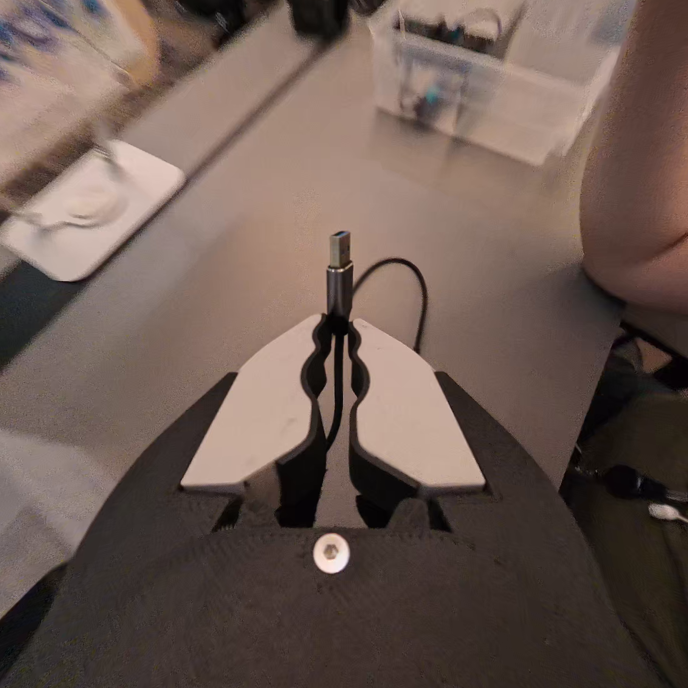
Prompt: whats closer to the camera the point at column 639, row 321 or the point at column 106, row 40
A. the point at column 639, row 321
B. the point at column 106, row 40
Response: B. the point at column 106, row 40

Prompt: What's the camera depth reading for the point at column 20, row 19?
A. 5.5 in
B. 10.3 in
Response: B. 10.3 in

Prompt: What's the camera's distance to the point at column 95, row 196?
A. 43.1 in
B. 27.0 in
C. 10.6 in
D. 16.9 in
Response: D. 16.9 in

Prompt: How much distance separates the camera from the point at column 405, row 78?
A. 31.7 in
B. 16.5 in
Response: B. 16.5 in

